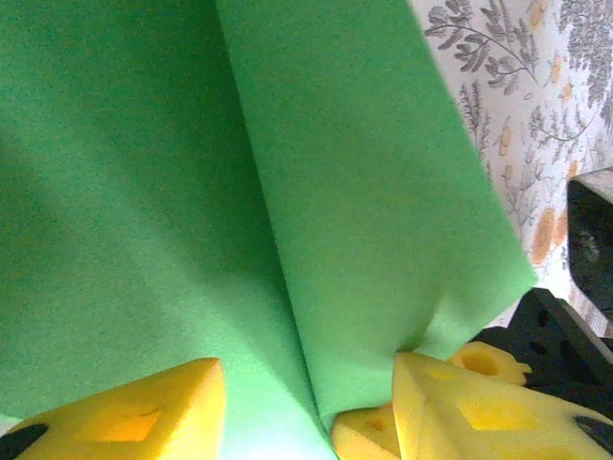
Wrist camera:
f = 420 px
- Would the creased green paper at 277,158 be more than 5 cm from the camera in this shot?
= Yes.
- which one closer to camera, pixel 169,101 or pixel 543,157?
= pixel 169,101
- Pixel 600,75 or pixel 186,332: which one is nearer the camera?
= pixel 186,332
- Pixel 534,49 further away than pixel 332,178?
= Yes.
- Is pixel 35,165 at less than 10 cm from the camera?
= Yes.
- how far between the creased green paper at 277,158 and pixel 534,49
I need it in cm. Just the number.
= 18.8
